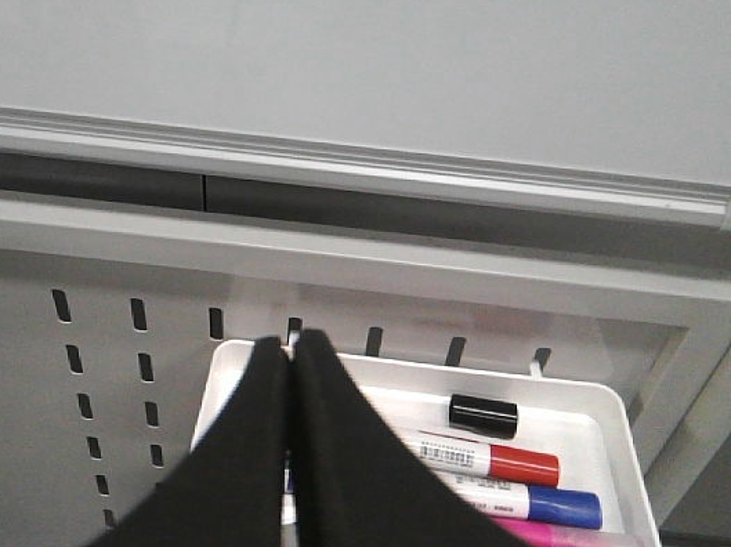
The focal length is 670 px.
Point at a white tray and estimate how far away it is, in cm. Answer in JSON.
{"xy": [599, 406], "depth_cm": 34.2}
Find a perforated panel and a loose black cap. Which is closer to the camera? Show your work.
Perforated panel: pixel (13, 352), depth: about 38.1 cm
Loose black cap: pixel (484, 412), depth: about 34.2 cm
Comparison: 34.2 < 38.1
Closer: loose black cap
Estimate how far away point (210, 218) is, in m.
0.308
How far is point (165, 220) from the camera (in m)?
0.309
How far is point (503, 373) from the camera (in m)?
0.351
